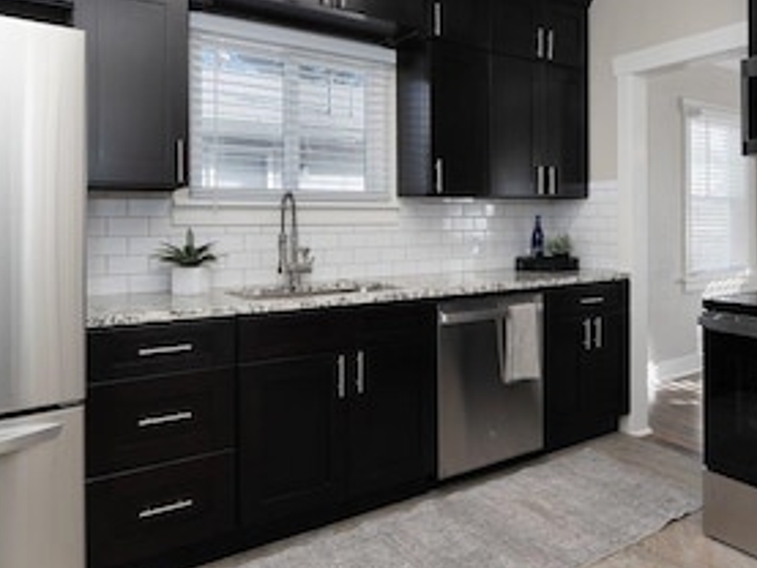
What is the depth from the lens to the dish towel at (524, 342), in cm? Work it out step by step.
Edge pixels: (521, 302), (521, 382)
Real span parallel to the image plane ~ 39.7 cm
Span in pixels = 382 - 302 = 80 px
Focal length ~ 670 px
Distance from the camera = focal length * real span / span in pixels = 670 * 39.7 / 80 = 332.5 cm
